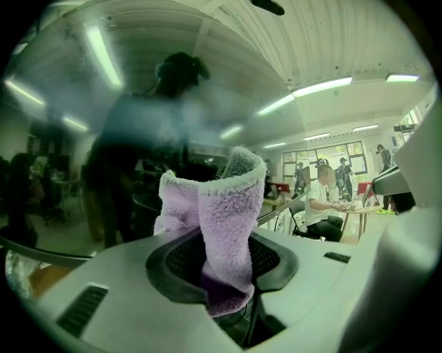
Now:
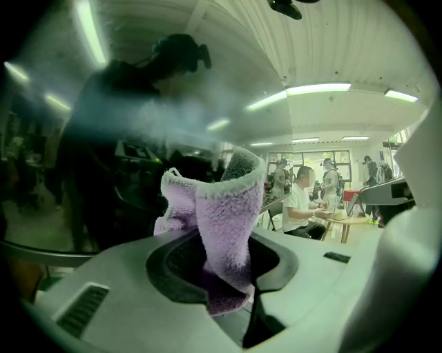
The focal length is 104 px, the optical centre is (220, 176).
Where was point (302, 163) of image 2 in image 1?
[316, 160]
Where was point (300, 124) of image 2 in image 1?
[310, 121]
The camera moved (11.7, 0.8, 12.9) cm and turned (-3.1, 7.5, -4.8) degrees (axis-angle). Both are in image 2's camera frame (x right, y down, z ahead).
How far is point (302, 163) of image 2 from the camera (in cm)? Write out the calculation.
Same point in image 1: (316, 160)
Lens distortion: too large to triangulate
Estimated depth ≈ 469.8 cm
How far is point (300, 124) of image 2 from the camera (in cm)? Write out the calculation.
Same point in image 1: (310, 121)
Lens distortion: too large to triangulate
Estimated depth ≈ 281.1 cm
